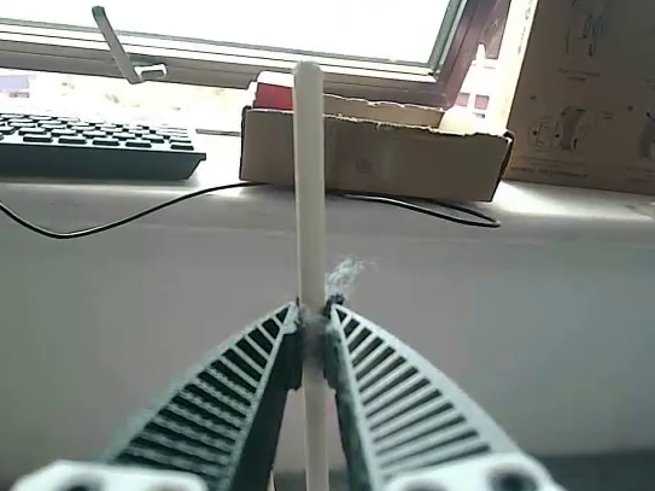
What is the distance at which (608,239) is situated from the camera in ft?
1.415

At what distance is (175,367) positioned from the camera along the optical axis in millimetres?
427

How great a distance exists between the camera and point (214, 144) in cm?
46.3

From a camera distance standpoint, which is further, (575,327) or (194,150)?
(575,327)

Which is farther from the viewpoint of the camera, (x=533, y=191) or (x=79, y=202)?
(x=533, y=191)

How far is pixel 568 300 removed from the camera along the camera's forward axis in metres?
0.469

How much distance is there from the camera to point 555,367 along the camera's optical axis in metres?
0.506

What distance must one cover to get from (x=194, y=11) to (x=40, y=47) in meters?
0.187

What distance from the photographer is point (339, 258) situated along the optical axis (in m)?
0.406

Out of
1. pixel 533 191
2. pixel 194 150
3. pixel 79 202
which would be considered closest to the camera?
pixel 79 202

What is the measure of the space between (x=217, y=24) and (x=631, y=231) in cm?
53.3

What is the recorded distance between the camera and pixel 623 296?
0.476 meters

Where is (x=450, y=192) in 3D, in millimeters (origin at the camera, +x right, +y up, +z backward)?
(88, 38, -388)

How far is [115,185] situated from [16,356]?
0.161 metres

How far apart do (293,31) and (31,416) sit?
0.536 metres

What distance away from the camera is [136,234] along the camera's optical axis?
368 millimetres

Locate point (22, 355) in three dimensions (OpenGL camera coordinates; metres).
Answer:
(-0.224, -0.081, -0.400)

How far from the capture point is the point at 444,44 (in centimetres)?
73.5

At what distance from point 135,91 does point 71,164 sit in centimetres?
39.0

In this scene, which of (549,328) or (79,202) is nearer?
(79,202)

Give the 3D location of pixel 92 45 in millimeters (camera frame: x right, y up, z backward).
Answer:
(-282, 240, -647)

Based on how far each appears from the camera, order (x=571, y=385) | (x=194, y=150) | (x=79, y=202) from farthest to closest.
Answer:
1. (x=571, y=385)
2. (x=194, y=150)
3. (x=79, y=202)

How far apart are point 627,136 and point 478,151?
0.605ft
